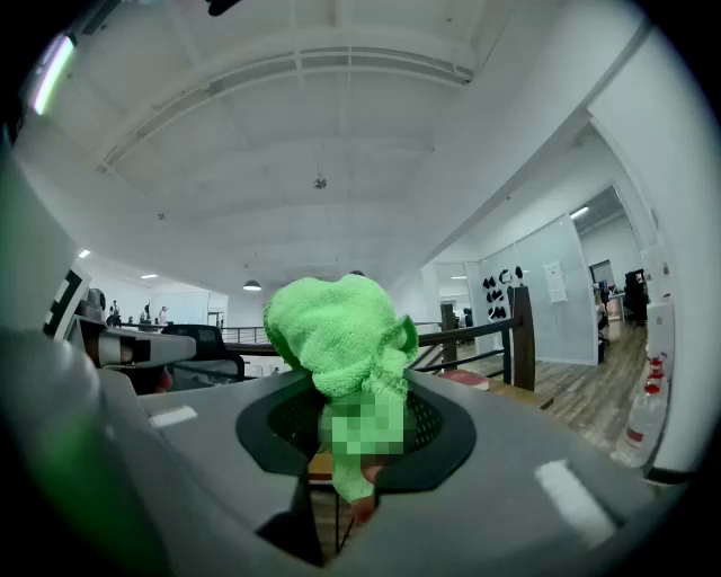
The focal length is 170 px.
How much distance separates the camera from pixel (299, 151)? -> 2.12 m
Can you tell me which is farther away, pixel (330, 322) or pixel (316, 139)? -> pixel (316, 139)
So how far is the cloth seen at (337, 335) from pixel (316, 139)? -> 2.89 m
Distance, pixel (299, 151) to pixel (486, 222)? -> 4.06 m
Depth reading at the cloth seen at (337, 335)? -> 0.08 m
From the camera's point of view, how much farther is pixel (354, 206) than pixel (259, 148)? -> 1.55 m
